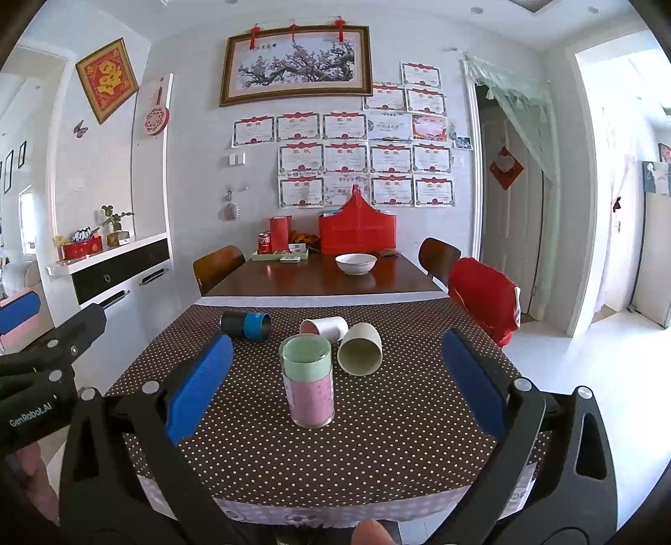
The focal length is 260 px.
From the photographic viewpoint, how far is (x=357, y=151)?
151.2cm

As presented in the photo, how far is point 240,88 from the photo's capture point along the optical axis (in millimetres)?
1363

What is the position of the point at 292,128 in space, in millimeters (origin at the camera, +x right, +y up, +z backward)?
(-282, 823, -1464)

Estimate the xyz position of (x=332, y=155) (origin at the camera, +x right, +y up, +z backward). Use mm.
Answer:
(-28, 642, -1515)

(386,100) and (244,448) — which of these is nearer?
(244,448)

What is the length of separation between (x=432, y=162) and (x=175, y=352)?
1.68 meters

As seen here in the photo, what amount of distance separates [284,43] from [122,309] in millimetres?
1965

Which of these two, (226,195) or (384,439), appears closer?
(384,439)

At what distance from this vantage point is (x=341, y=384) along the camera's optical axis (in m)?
0.44

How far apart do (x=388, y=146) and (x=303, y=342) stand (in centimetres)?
147.1

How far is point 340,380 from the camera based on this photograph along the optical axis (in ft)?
1.47

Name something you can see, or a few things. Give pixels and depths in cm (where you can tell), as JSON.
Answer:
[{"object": "green band", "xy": [308, 370]}, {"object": "white bowl", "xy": [355, 263]}, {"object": "white cup", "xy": [325, 328], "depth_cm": 53.1}, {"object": "dotted tablecloth", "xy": [399, 424], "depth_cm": 33.1}, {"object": "cream cup", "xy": [361, 349], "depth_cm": 49.6}, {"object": "red box", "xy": [357, 231], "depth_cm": 141.3}]

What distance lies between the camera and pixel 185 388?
0.233 ft

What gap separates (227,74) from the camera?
1324 millimetres

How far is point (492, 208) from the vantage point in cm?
233.7

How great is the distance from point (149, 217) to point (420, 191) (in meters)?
1.95

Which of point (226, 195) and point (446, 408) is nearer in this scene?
point (446, 408)

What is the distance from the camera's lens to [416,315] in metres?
0.69
